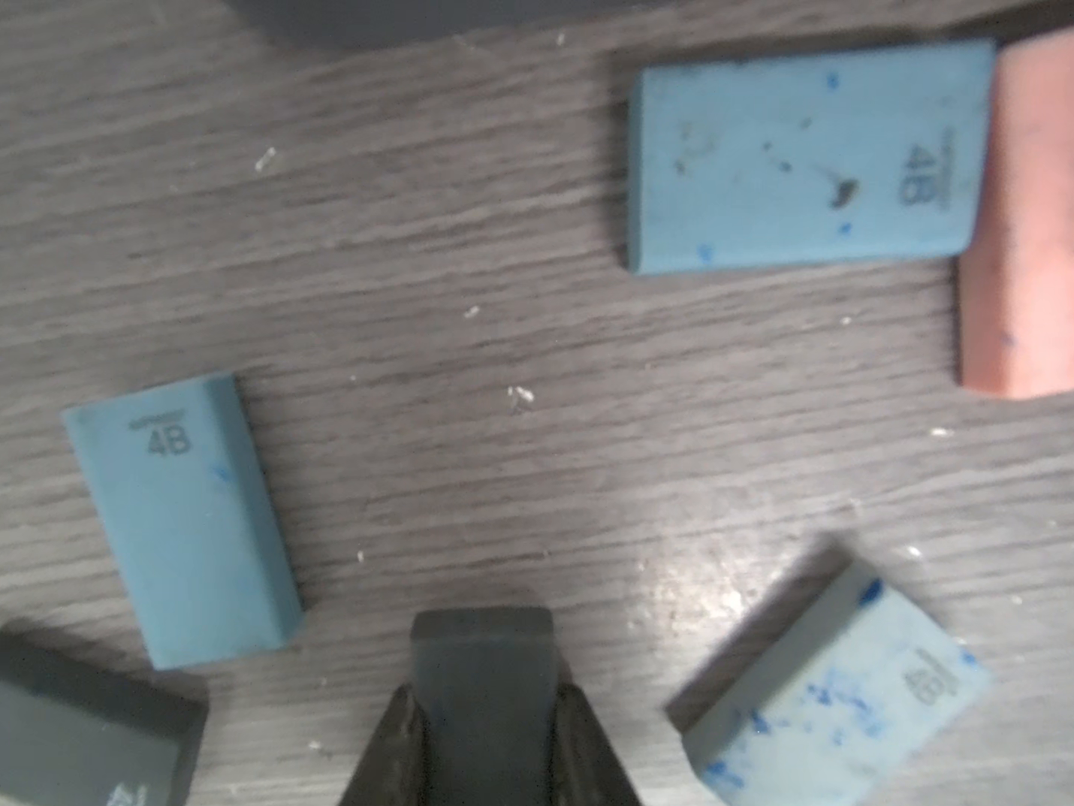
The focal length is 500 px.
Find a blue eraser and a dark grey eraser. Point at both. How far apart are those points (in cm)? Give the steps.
Blue eraser: at (163, 442), depth ~ 7.7 cm
Dark grey eraser: at (68, 737), depth ~ 8.8 cm
Difference across the image ~ 5.4 cm
Depth difference = 8.8 - 7.7 = 1.1 cm
Total distance = sqrt(difference across the image**2 + depth difference**2) = sqrt(5.4**2 + 1.1**2) = 5.5 cm
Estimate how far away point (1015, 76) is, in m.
0.06
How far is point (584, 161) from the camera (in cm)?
7.5
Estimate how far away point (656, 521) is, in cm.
8.5
